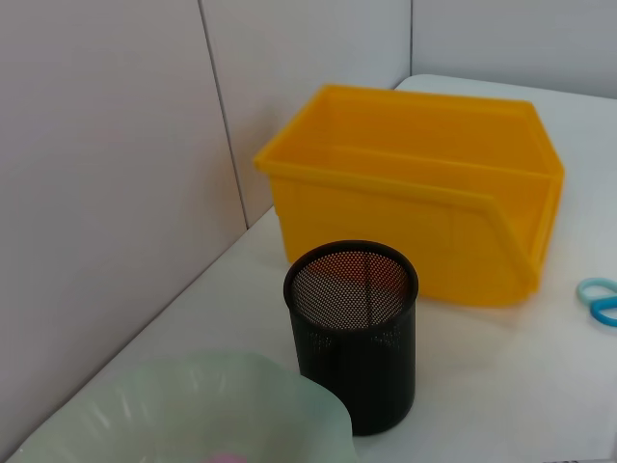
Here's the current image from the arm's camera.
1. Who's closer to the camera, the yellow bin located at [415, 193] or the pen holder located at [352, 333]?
The pen holder
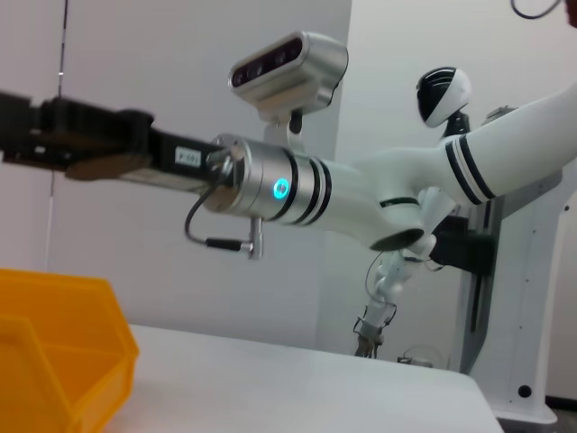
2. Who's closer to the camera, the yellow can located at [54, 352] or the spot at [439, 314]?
The yellow can located at [54, 352]
